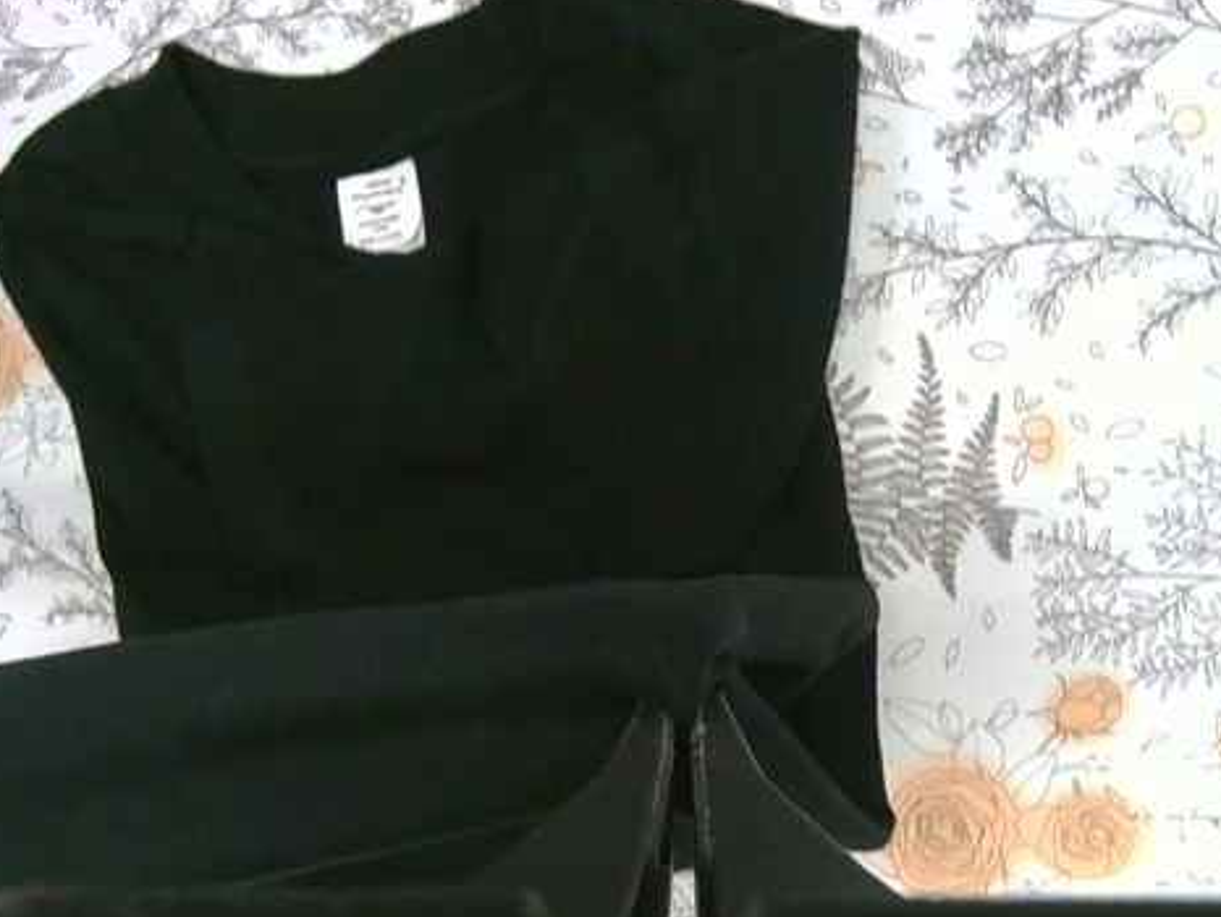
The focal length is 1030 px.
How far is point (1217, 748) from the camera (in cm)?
30.1
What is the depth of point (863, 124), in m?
0.299
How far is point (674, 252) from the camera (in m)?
0.304
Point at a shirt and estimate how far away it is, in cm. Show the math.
Pixel: (459, 389)
Edge pixels: (23, 317), (846, 254)
Apparent size = √((846 - 23)² + (317 - 254)²) = 825 px
Actual size ≈ 26.5 cm
Depth = focal length · actual size / apparent size = 1030 · 26.5 / 825 = 33.1 cm
